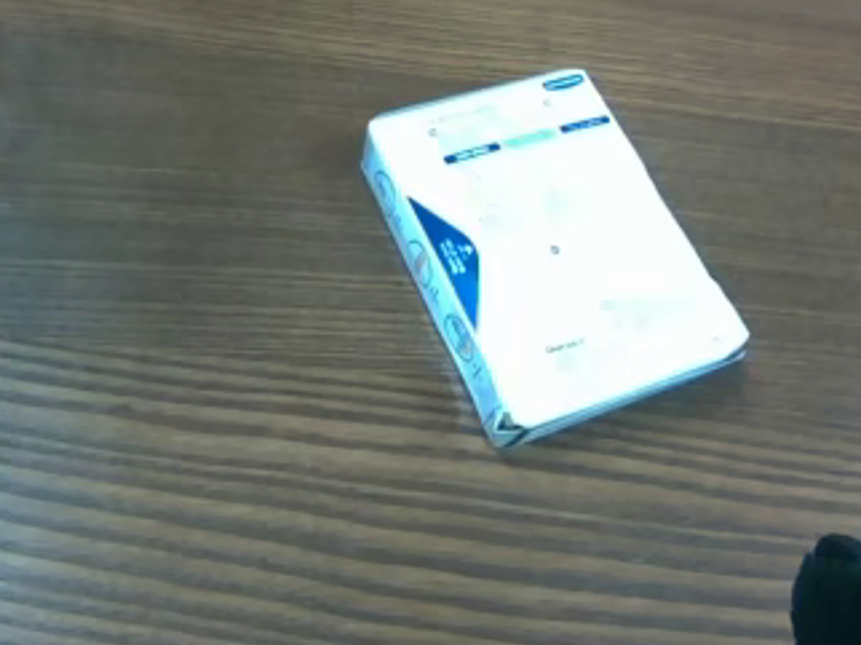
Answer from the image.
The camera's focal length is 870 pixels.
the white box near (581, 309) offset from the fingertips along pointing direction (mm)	150
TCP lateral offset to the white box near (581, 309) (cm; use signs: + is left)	-6
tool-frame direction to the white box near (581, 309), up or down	down
